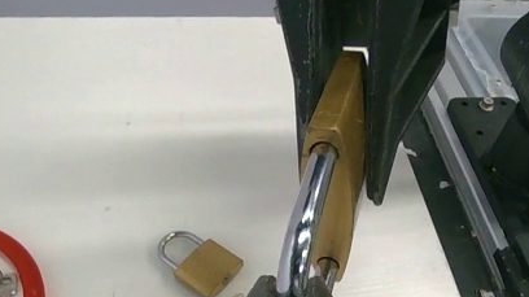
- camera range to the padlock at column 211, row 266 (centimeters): 34.6
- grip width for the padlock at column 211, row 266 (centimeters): 3.5
